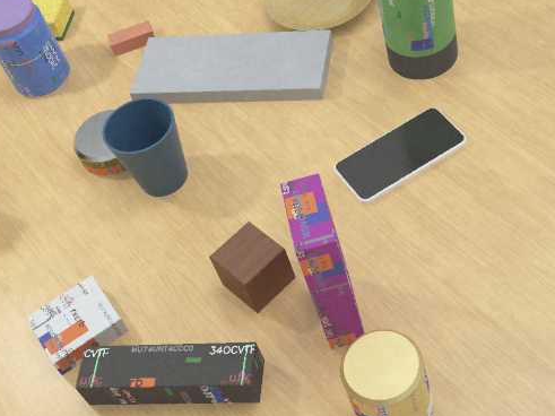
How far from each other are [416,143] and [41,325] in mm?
463

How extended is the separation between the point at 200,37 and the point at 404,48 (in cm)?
29.0

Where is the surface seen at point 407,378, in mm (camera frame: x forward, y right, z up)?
(820, 111, -145)

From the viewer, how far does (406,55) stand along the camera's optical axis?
45.09 inches

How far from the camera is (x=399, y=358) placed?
0.832 metres

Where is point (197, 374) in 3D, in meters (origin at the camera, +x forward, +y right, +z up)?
(0.949, -0.078, -0.163)

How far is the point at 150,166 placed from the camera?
1095 millimetres

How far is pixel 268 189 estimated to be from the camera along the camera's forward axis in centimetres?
112.2

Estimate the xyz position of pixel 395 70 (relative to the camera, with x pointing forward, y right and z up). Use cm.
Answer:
(118.7, 14.7, 17.1)

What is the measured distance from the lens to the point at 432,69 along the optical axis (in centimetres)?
115.8

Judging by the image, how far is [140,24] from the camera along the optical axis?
1.319 metres

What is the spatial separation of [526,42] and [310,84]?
0.273 m

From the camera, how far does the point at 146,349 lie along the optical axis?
979mm

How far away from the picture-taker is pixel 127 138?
114.0cm

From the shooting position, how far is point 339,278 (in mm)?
881

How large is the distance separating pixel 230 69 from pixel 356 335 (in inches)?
16.70
